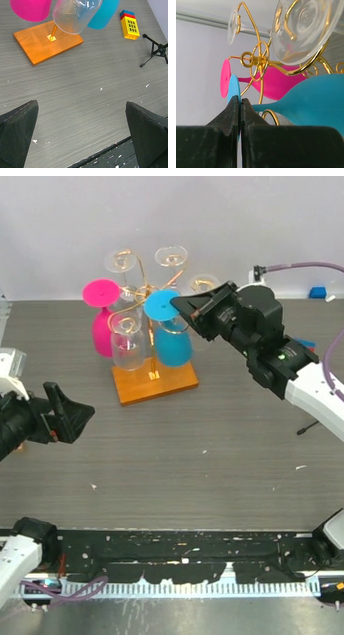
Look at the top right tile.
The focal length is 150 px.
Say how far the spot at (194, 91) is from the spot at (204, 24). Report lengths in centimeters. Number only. 32.5
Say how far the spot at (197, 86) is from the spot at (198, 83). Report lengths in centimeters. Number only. 1.5
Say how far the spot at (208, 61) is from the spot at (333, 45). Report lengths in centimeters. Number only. 51.8
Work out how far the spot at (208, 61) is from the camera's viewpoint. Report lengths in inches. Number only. 27.7
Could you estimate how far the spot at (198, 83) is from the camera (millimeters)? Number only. 678
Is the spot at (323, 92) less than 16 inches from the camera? Yes
